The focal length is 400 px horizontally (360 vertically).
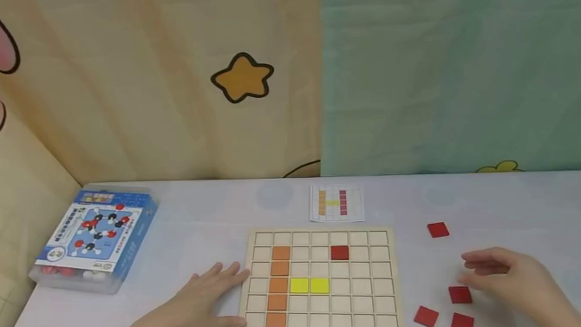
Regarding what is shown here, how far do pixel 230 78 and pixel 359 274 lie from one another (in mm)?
354

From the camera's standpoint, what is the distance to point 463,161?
68.2 centimetres

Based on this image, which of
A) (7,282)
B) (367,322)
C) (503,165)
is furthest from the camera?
(503,165)

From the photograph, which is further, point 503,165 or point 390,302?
point 503,165

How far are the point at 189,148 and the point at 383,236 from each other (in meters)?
0.35

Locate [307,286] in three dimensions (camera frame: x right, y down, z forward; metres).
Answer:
(0.024, 0.193, 0.552)

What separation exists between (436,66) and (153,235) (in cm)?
49.8

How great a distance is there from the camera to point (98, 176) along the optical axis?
0.76 meters

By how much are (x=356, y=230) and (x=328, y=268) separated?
0.08 meters

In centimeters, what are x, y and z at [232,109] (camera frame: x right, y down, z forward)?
(-8.7, -8.7, 62.3)

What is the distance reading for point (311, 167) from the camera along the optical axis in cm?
73.4

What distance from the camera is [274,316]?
52.1 cm

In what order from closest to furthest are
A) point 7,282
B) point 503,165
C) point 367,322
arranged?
point 367,322, point 7,282, point 503,165

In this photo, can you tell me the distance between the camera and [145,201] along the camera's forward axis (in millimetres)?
652

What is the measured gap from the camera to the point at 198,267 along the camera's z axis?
58.7 cm

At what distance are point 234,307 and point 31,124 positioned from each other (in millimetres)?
460

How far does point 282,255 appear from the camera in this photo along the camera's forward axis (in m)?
0.59

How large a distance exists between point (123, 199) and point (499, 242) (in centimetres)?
59.0

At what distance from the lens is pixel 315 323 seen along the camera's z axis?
515 millimetres

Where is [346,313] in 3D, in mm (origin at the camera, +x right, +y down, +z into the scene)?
(77, 225, 522)

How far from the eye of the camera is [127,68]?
0.57 metres
